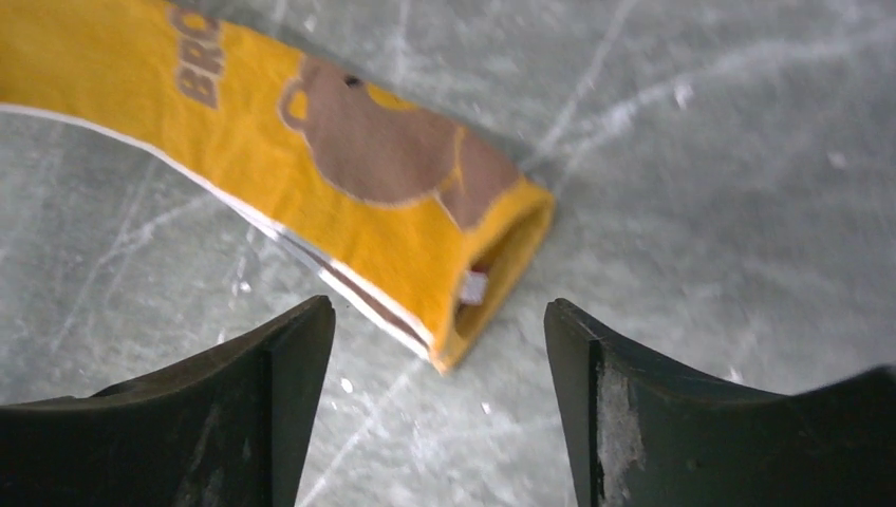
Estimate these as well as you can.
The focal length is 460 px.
hmm, the yellow towel at column 365, row 180... left of my hand or right?
(a) left
(b) right
a
How far should the end effector advance along its axis to be level with the yellow towel at column 365, row 180?
(a) 7.2 cm
(b) 14.6 cm
(c) 3.6 cm
b
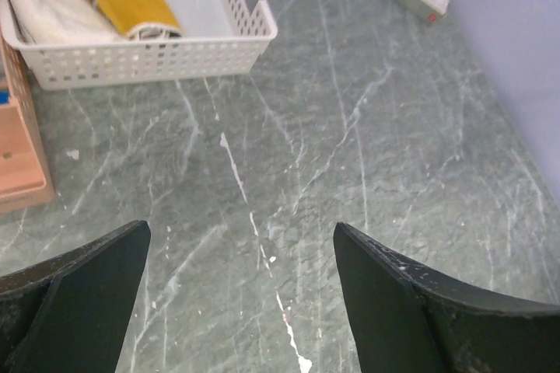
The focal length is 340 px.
hmm, the white basket at column 123, row 62... left of my hand or right?
(a) left
(b) right
a
How far should the end effector advance along its axis to be level with the white basket at column 123, row 62?
(a) 43.5 cm
(b) 27.3 cm
b
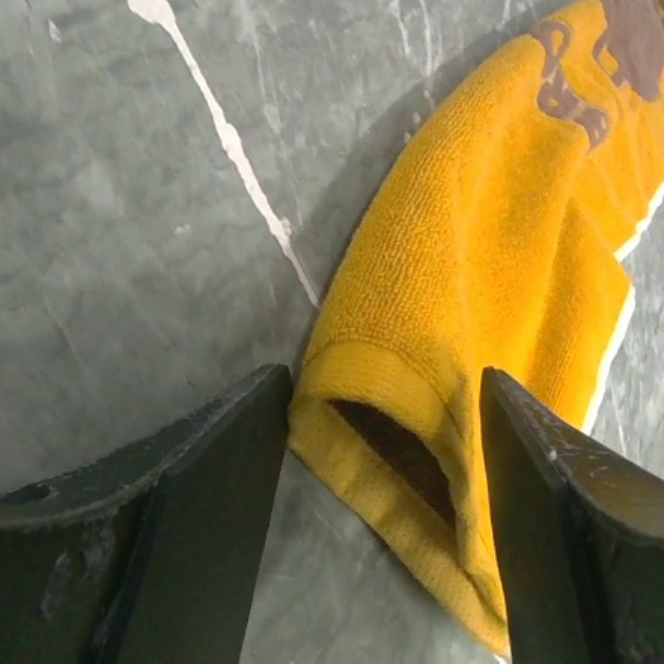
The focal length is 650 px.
hmm, the yellow towel at column 479, row 283... left of my hand or right?
(a) left
(b) right
b
How far should the end effector advance along its axis to be level with the yellow towel at column 479, row 283?
(a) 1.1 cm
(b) 2.9 cm
(c) 4.6 cm
(d) 1.8 cm
c
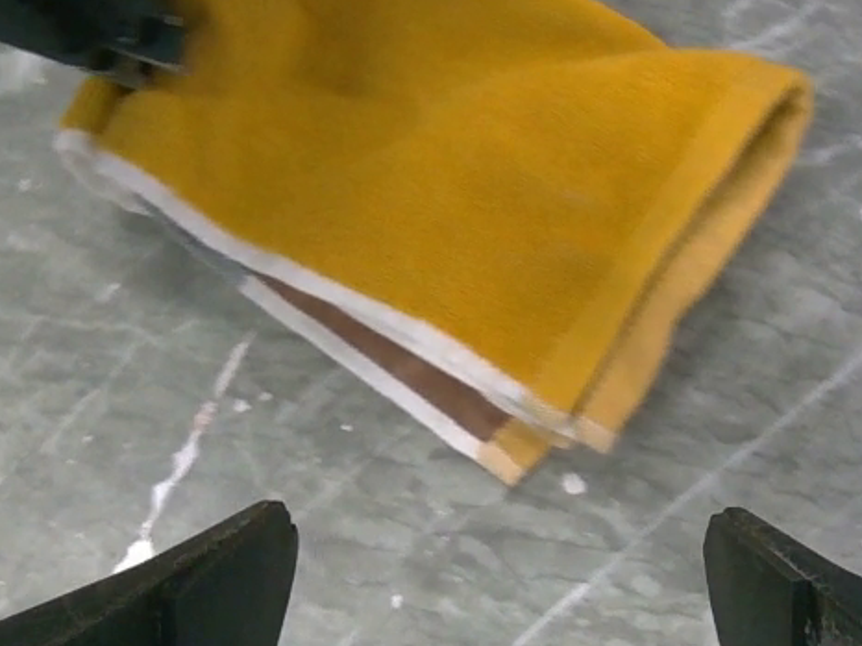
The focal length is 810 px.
How far should the end effector advance along its axis to be level with the yellow towel at column 478, row 173?
(a) 7.1 cm
(b) 12.6 cm
b
